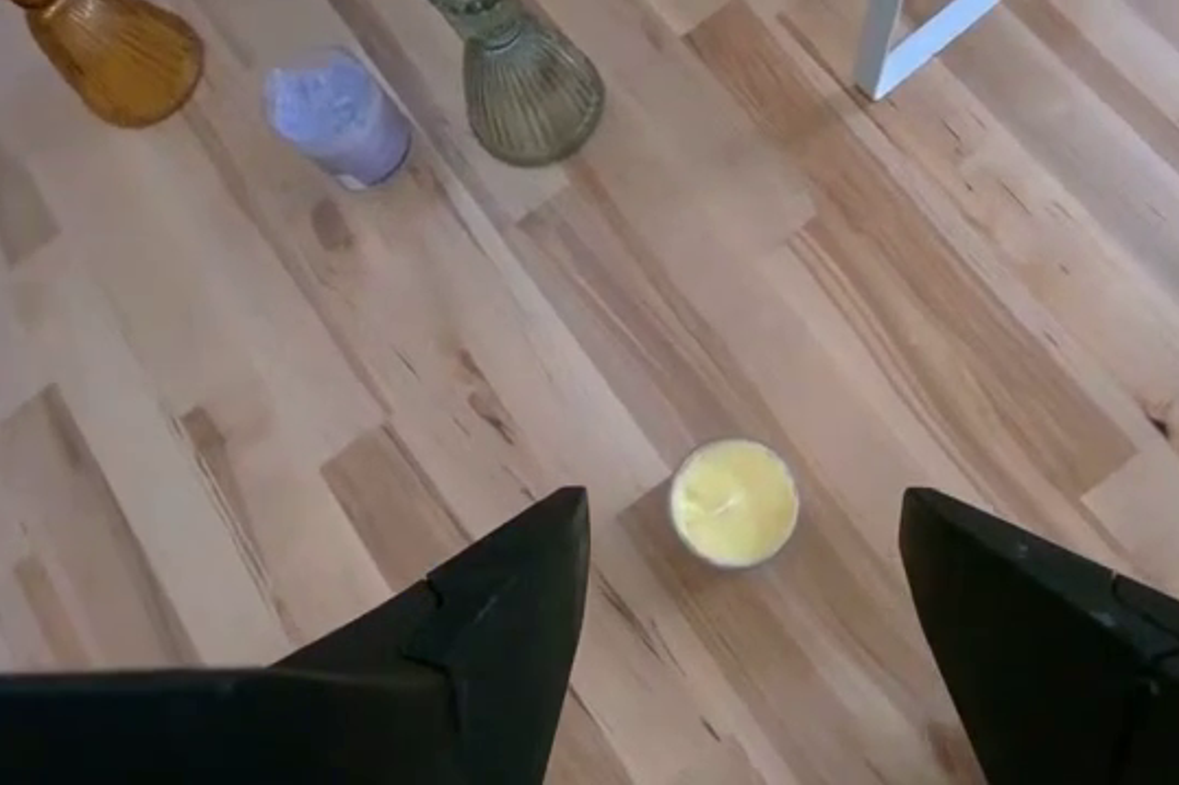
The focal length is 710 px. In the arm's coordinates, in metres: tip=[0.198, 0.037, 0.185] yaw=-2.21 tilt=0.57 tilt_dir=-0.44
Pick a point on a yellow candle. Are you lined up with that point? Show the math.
Yellow candle: pixel (733, 499)
Where the gripper would land: (777, 529)
Offset right in the picture ≈ -0.016 m
Offset up in the picture ≈ 0.012 m
Picture right, in the arm's axes = (cos(yaw), sin(yaw)) = (cos(-2.21), sin(-2.21)) = (-0.597, -0.803)
Picture up, in the arm's axes = (-sin(yaw), cos(yaw)) = (0.803, -0.597)
Move = offset right × picture right + offset up × picture up = -0.016 × (-0.597, -0.803) + 0.012 × (0.803, -0.597) = (0.019, 0.006) m
Target = tip + move = (0.198, 0.037) + (0.019, 0.006) = (0.217, 0.043) m
Distance to move = √(0.019² + 0.006²) = 0.01992 m
Lined up (within 0.02 m)? 0.01992 < 0.02, so yes
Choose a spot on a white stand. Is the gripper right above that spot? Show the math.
White stand: pixel (913, 51)
Where the gripper would land: (777, 529)
Offset right in the picture ≈ 0.070 m
Offset up in the picture ≈ 0.230 m
Picture right, in the arm's axes = (cos(yaw), sin(yaw)) = (cos(-2.21), sin(-2.21)) = (-0.597, -0.803)
Picture up, in the arm's axes = (-sin(yaw), cos(yaw)) = (0.803, -0.597)
Move = offset right × picture right + offset up × picture up = 0.070 × (-0.597, -0.803) + 0.230 × (0.803, -0.597) = (0.143, -0.194) m
Target = tip + move = (0.198, 0.037) + (0.143, -0.194) = (0.341, -0.157) m
Distance to move = √(0.143² + (-0.194)²) = 0.241 m
Lined up (within 0.02 m)? 0.241 ≥ 0.02, so no
